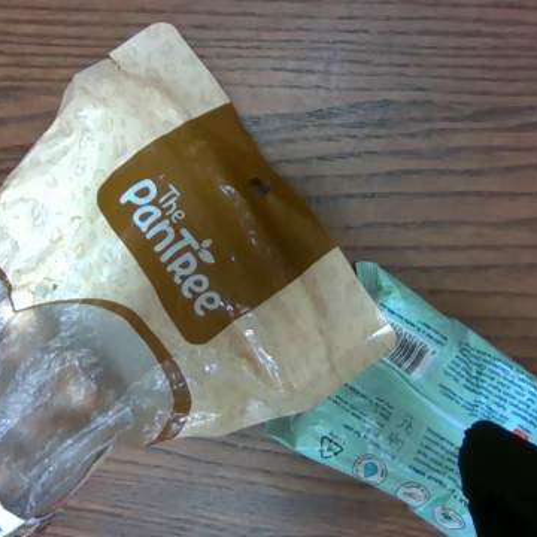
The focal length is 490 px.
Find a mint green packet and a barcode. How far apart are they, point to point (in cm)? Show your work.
Mint green packet: at (381, 431), depth ≈ 18.3 cm
Barcode: at (410, 351), depth ≈ 18.1 cm
Gap in the image plane ≈ 3.3 cm
Depth gap = 18.3 - 18.1 = 0.2 cm
Total distance = √(gap in the image plane² + depth gap²) = √(3.3² + 0.2²) = 3.3 cm
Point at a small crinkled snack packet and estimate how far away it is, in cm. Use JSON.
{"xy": [146, 313], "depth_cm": 17.0}
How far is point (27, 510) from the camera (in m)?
0.19
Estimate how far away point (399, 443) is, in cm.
18.3
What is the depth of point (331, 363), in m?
0.18
